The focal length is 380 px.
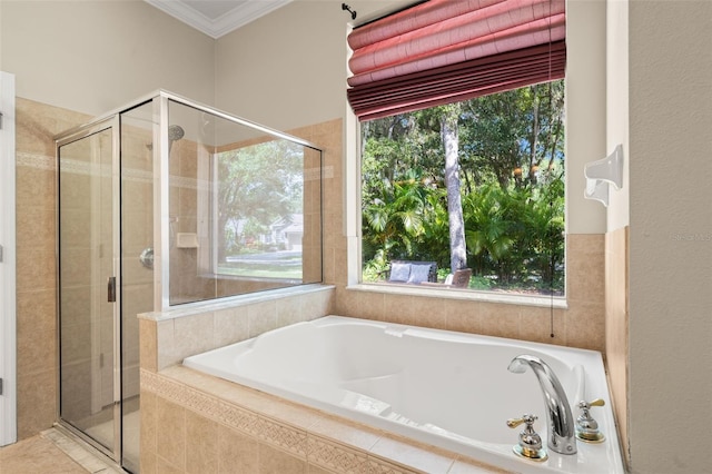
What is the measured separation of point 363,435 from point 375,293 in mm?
1404

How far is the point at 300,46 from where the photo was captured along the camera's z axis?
276 cm

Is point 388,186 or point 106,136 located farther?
point 388,186

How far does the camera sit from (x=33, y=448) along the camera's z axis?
6.58ft

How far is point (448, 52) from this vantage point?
2.21m

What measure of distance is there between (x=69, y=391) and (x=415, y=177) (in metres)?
2.47

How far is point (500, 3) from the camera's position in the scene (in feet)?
6.80

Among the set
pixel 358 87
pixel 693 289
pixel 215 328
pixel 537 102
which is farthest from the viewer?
pixel 358 87

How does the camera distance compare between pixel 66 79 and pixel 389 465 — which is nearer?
pixel 389 465

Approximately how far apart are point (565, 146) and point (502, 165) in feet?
1.26

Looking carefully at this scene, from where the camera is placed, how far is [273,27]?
292 cm

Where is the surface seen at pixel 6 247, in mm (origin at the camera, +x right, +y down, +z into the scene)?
(-1890, 57, 2031)

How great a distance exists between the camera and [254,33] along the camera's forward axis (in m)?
3.03

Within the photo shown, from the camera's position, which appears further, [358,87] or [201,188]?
[358,87]

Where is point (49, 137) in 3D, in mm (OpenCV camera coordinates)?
(-1813, -589, 2225)

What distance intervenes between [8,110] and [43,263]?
0.86m

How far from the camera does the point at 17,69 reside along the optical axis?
6.92 ft

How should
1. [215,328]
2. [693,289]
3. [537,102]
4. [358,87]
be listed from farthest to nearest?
[358,87] > [537,102] > [215,328] > [693,289]

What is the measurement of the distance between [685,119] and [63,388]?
9.90 feet

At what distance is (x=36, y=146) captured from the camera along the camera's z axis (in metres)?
2.17

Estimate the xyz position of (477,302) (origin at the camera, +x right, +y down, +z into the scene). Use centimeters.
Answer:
(67, 36, 206)

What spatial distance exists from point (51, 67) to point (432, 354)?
9.04 ft

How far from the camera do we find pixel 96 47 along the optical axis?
2.45 m
